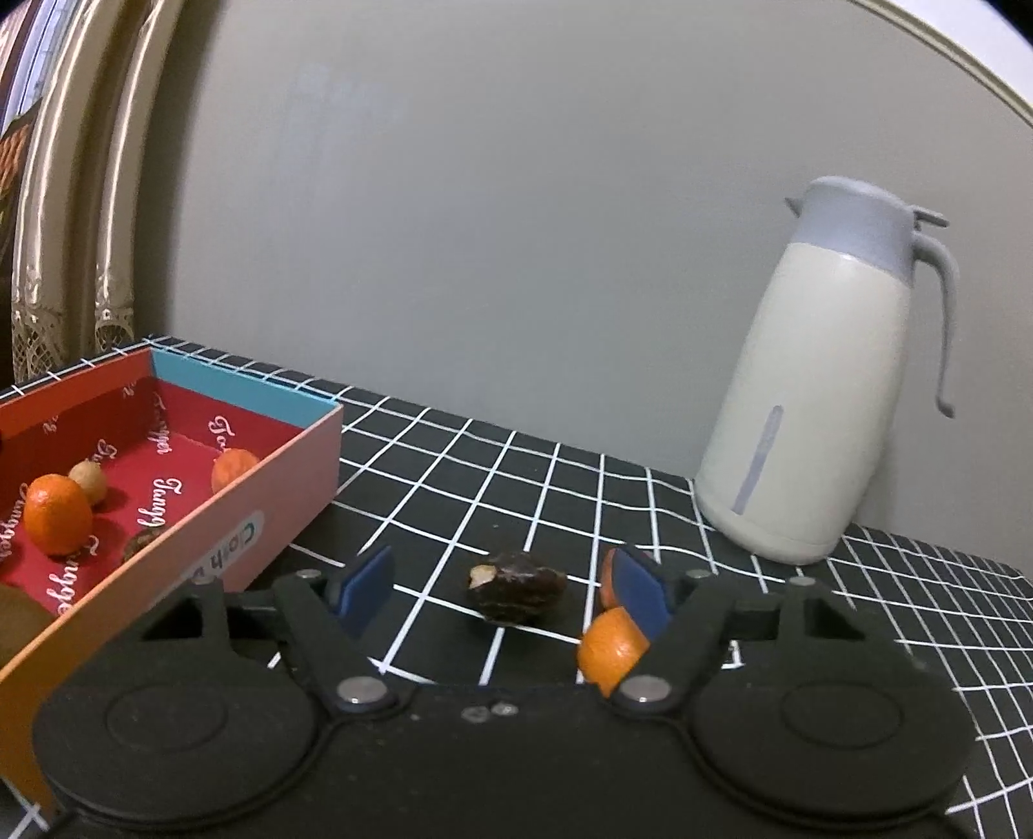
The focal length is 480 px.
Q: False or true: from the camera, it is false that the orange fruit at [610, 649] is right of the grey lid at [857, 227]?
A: true
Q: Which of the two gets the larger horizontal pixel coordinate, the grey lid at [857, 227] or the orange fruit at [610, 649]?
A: the grey lid
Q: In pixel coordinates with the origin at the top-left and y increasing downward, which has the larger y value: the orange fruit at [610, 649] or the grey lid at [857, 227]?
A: the orange fruit
